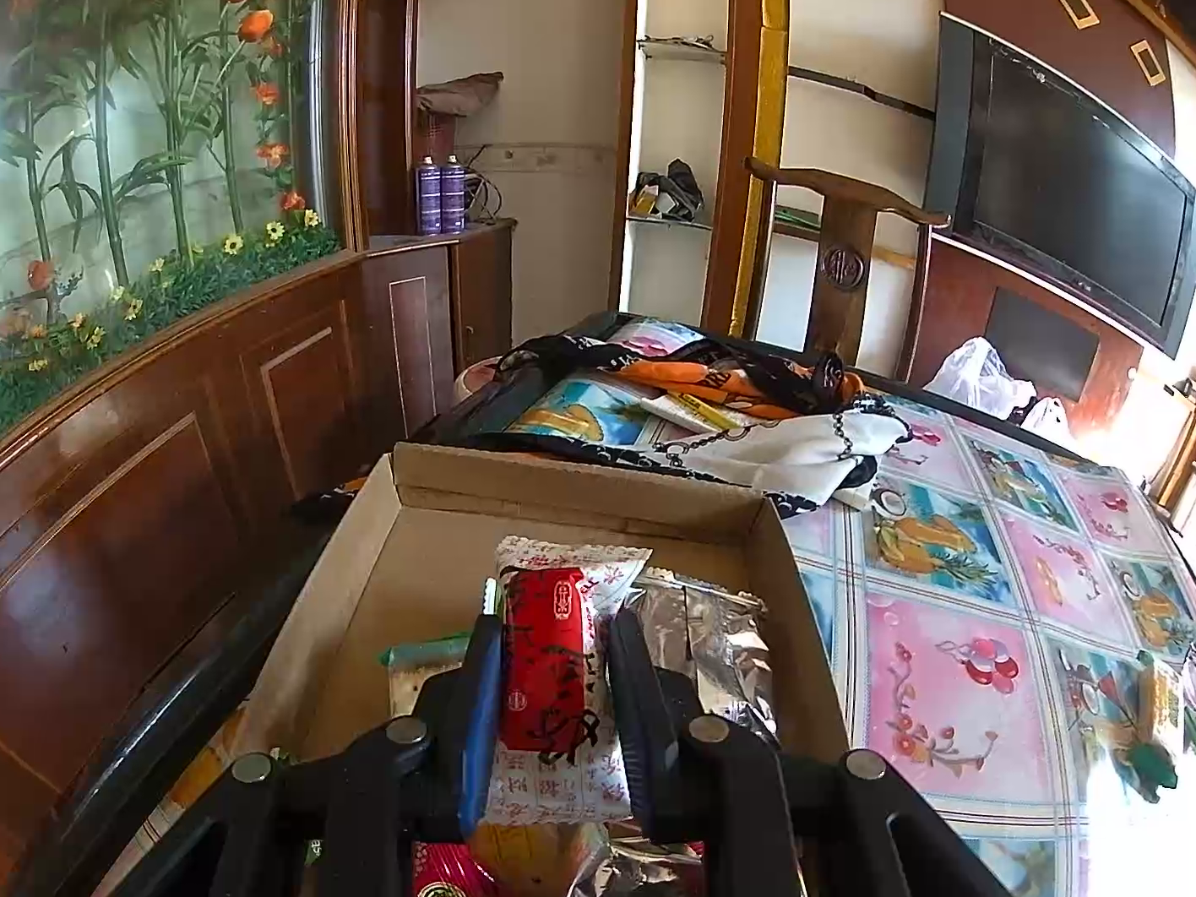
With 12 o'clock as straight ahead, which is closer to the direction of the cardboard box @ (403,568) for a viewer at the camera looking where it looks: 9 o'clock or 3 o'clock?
9 o'clock
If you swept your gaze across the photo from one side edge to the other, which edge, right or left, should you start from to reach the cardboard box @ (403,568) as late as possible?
right
